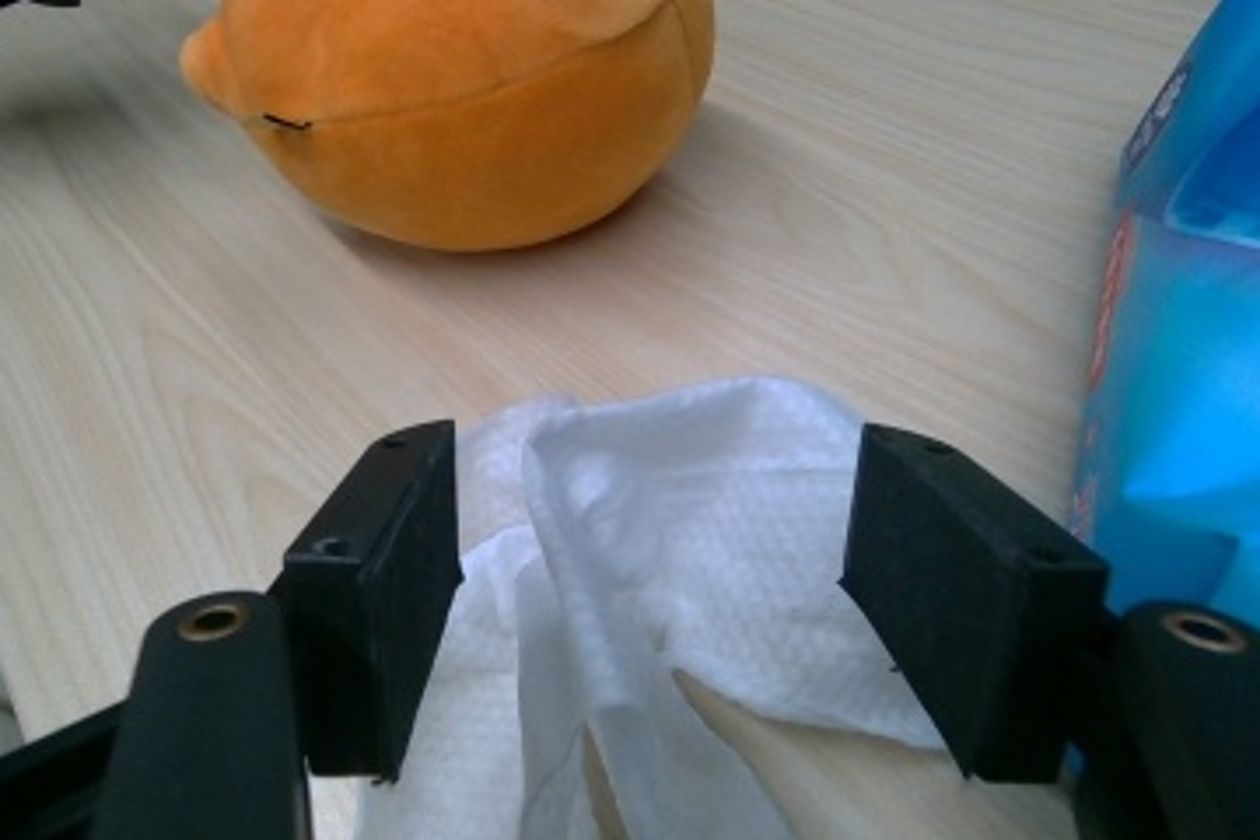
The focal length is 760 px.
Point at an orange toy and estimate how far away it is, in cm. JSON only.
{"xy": [470, 120], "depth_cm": 18.7}
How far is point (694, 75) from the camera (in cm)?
20.9
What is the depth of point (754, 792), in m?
0.136
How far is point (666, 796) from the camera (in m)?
0.119
